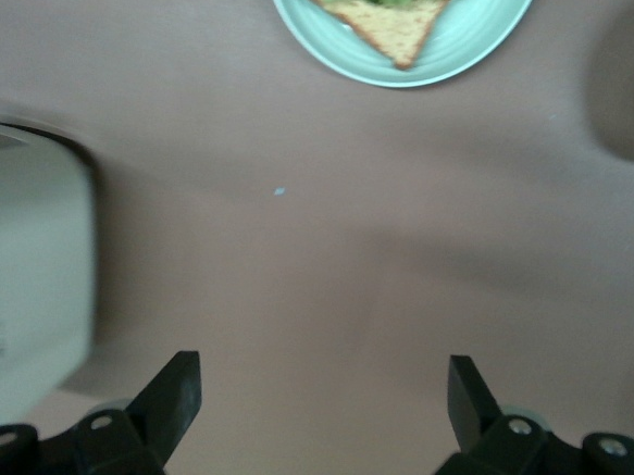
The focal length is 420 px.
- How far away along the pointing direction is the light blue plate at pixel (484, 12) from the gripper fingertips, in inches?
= 6.5
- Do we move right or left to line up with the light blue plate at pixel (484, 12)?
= right
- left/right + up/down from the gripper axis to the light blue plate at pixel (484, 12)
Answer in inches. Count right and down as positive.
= (4.3, -7.9)
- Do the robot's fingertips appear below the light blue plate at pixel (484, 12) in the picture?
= yes
